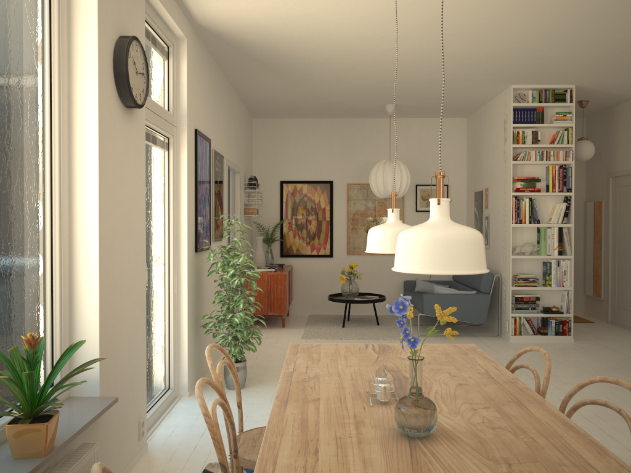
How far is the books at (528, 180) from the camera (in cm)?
628.5
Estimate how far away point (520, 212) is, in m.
6.257
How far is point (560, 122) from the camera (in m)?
6.241
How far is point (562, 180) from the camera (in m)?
6.242
